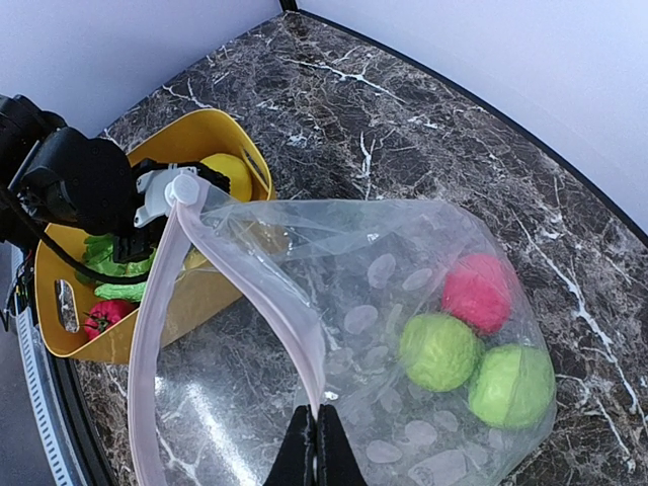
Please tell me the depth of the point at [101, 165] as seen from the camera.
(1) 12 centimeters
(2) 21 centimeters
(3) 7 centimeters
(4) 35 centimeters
(2)
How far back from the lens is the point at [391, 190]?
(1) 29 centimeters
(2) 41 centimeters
(2)
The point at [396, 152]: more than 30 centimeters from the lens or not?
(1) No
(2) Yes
(2)
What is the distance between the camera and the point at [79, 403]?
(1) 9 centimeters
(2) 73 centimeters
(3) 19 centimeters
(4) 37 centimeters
(4)
